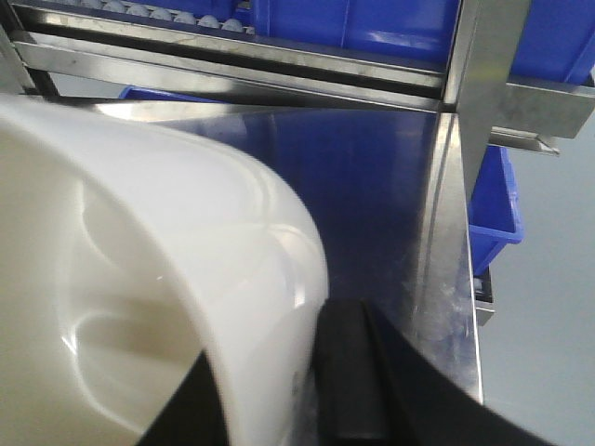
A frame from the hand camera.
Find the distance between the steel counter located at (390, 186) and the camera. 49.8 centimetres
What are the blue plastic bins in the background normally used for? storage
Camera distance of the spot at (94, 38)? 63.7 centimetres
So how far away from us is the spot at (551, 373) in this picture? 114.7 centimetres
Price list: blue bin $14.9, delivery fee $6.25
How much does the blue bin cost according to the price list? The blue bin costs $14.9.
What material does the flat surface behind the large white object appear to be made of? metal
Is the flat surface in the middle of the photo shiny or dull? shiny and reflective
